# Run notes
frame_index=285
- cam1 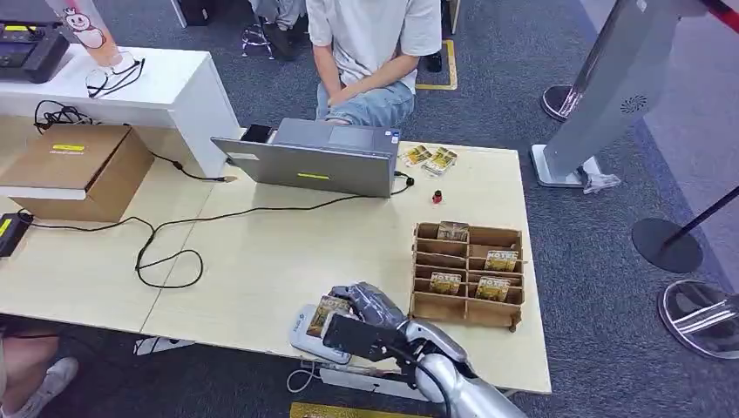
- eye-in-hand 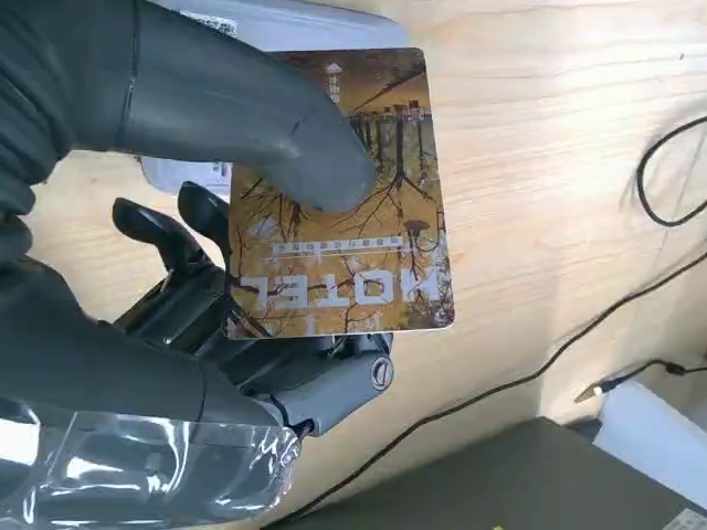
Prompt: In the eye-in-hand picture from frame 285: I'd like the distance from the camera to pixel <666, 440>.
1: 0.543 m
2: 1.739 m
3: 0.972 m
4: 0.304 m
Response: 1

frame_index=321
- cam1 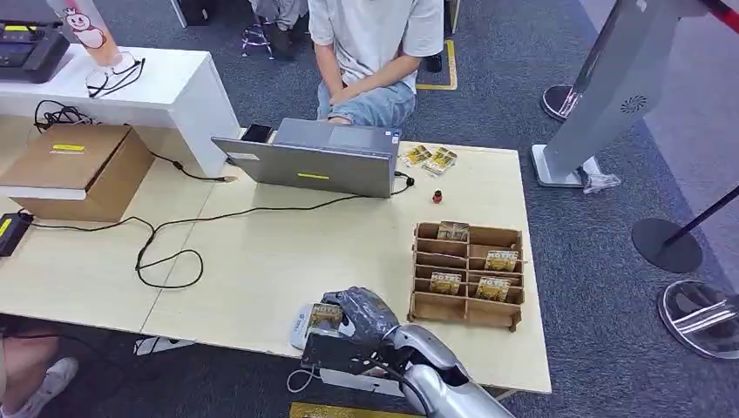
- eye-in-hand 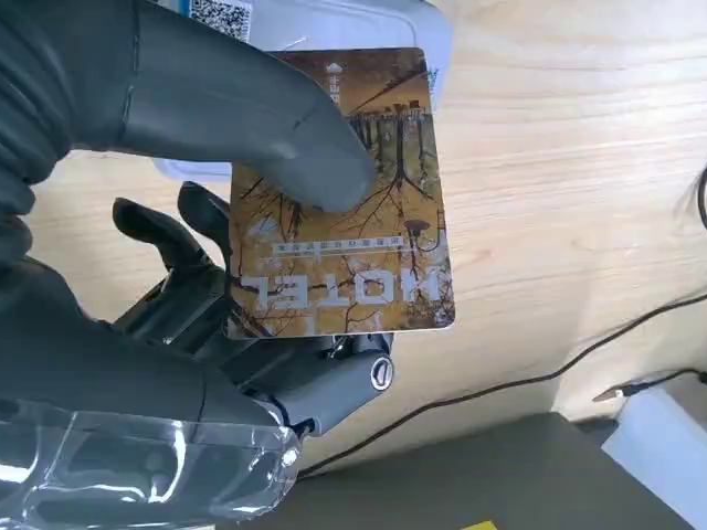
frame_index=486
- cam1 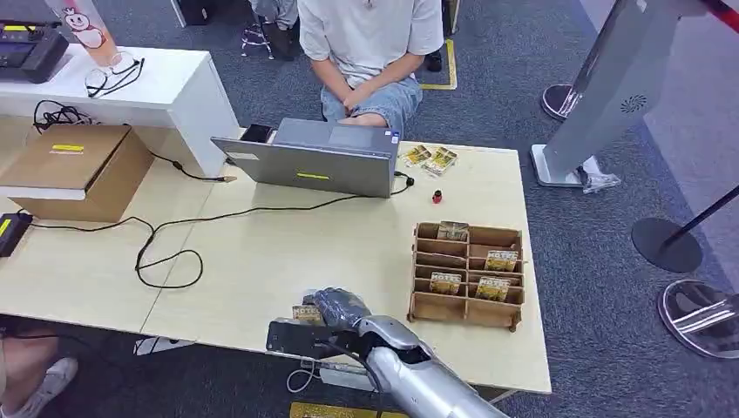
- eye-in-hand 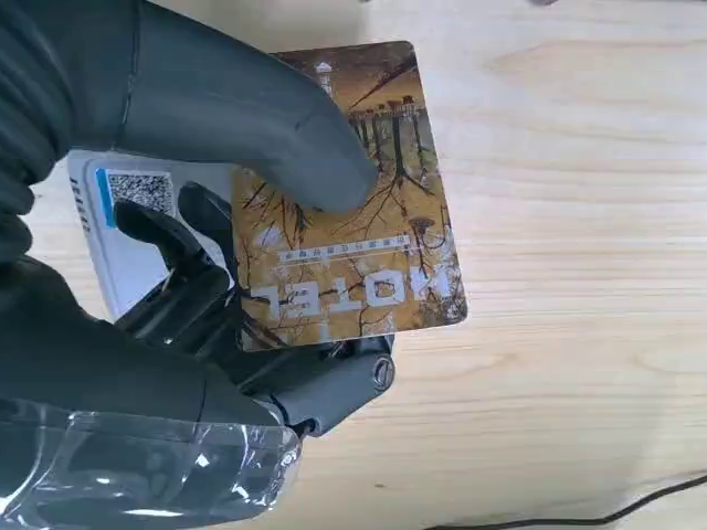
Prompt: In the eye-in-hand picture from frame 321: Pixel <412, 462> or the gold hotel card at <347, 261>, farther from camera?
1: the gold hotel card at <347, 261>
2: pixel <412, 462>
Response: 2

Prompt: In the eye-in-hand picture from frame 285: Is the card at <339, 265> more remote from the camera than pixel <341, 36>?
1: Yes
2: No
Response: 2

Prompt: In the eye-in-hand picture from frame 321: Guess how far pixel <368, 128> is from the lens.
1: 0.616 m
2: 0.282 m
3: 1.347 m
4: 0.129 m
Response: 4

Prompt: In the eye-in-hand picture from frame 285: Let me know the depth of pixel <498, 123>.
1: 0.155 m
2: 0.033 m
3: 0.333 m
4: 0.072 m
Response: 3

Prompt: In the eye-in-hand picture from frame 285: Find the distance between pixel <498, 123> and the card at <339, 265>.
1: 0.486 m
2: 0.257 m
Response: 2

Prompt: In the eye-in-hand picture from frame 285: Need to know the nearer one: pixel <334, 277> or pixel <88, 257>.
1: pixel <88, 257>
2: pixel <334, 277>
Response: 2

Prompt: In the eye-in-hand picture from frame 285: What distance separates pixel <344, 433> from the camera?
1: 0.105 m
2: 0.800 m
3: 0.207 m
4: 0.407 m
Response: 4

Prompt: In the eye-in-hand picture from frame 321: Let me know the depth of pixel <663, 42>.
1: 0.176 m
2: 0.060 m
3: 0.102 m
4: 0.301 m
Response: 4

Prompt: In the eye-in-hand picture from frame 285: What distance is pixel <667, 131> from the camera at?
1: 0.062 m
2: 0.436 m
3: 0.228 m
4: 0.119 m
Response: 2

